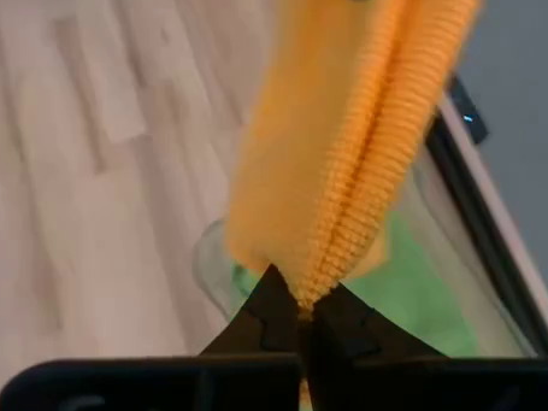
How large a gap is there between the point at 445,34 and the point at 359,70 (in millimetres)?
20

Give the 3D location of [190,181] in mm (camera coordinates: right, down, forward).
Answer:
(-84, -24, 390)

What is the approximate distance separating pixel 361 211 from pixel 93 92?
0.418m

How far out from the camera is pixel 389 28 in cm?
9.0

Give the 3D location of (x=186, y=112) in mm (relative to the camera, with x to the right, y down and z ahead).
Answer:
(-92, -97, 407)

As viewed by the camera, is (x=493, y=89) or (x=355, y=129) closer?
(x=355, y=129)

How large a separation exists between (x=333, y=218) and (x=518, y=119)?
140.2 centimetres

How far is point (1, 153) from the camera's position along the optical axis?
1.357 feet

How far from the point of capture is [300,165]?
104 millimetres

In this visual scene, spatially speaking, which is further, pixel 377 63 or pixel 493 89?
pixel 493 89

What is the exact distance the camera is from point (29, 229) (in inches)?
15.44

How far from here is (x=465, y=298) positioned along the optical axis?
34.6cm

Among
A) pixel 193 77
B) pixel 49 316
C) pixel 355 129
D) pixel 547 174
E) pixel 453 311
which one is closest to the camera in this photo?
pixel 355 129

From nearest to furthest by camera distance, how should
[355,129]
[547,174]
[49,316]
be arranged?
1. [355,129]
2. [49,316]
3. [547,174]

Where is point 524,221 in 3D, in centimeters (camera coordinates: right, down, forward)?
(74.3, 4.7, 117.0)

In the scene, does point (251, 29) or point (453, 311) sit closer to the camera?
point (453, 311)

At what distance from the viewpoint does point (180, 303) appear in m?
0.364

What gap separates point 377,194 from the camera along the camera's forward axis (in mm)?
86

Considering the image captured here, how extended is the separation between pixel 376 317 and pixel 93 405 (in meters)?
0.051

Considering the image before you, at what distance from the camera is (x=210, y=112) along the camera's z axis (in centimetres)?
40.5

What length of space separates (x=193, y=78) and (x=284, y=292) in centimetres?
37.5

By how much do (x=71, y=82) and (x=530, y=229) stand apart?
1246 mm

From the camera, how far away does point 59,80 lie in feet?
1.402
